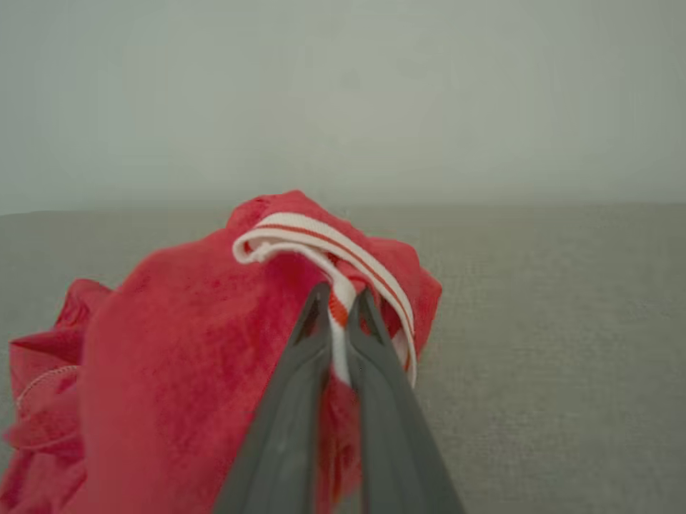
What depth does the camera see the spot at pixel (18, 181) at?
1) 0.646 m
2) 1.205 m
1
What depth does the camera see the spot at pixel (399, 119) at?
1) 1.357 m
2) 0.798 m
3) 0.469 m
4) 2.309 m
3
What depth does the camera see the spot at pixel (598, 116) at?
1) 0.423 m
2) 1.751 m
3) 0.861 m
1
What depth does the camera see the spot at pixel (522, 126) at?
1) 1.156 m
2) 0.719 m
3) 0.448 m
3
